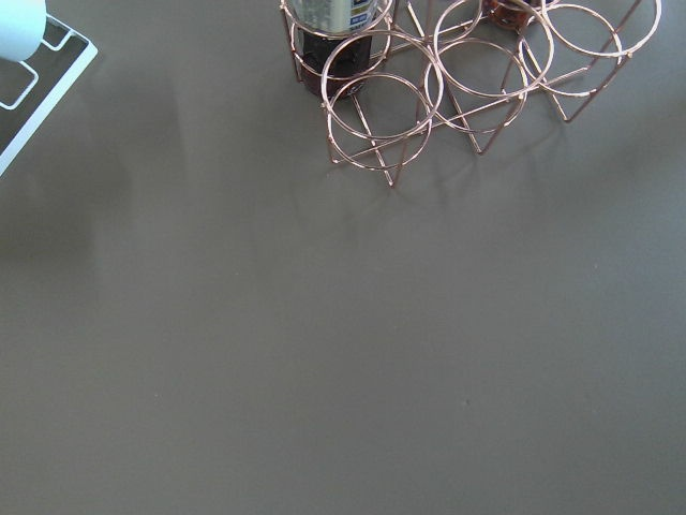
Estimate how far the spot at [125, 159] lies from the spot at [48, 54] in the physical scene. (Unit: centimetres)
13.9 centimetres

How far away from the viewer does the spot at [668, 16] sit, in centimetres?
49.1 centimetres

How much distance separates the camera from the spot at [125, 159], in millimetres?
474 millimetres

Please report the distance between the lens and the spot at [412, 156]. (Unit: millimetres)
466 millimetres

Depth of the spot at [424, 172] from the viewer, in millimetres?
466 millimetres

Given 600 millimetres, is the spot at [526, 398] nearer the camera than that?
Yes

